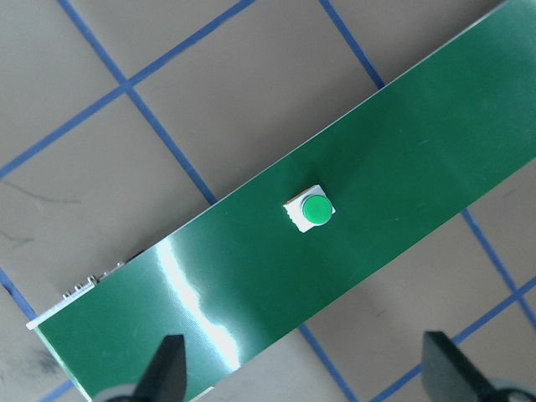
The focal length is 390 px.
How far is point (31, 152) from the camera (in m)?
0.433
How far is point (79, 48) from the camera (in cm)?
43.2
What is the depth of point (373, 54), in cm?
45.9
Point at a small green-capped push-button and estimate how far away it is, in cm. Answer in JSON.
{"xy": [316, 208], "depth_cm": 35.5}
